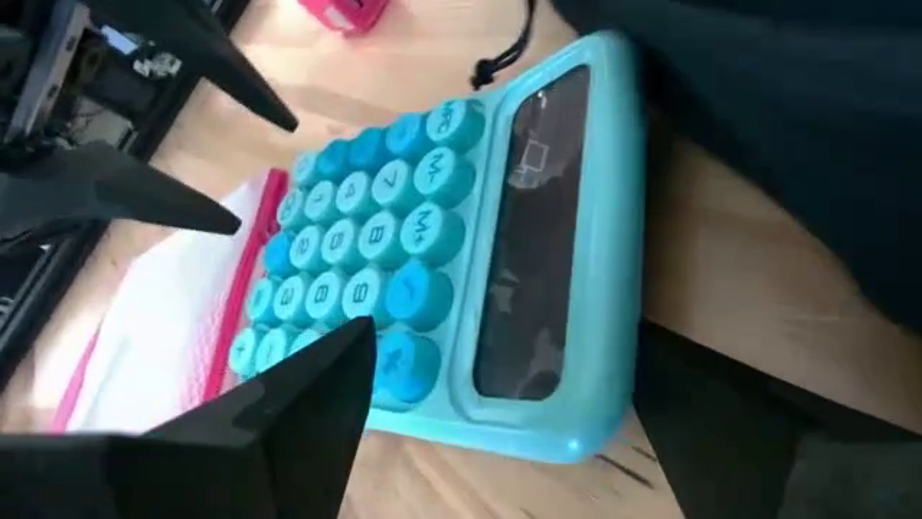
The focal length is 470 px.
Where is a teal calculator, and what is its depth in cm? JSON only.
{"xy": [458, 235], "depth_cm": 12.9}
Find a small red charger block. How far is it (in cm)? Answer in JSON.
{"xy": [343, 22], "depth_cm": 27.1}
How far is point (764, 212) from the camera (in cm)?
11.0
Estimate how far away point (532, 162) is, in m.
0.122
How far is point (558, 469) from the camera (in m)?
0.116
